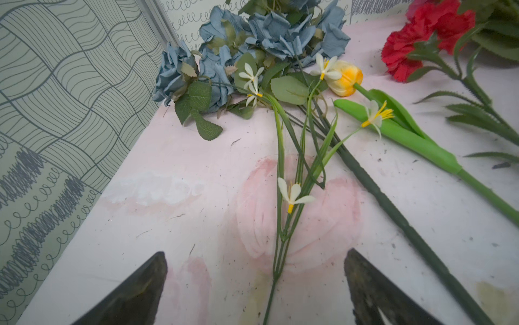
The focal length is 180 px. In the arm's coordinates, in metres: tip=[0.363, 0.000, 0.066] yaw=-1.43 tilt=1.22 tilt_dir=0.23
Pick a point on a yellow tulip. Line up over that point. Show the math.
Yellow tulip: pixel (341, 86)
Where the gripper would land: (273, 281)
Offset right in the picture ≈ 0.096 m
Offset up in the picture ≈ 0.170 m
Picture right, in the arm's axes = (cos(yaw), sin(yaw)) = (cos(-1.43), sin(-1.43)) = (0.140, -0.990)
Picture up, in the arm's axes = (-sin(yaw), cos(yaw)) = (0.990, 0.140)
Move = offset right * picture right + offset up * picture up = 0.096 * (0.140, -0.990) + 0.170 * (0.990, 0.140) = (0.182, -0.071) m
Target = tip + move = (0.363, 0.000) + (0.182, -0.071) = (0.545, -0.071) m
Distance to move = sqrt(0.182^2 + (-0.071)^2) = 0.195 m
Lined up to begin with (within 0.02 m)? 0.195 >= 0.02, so no
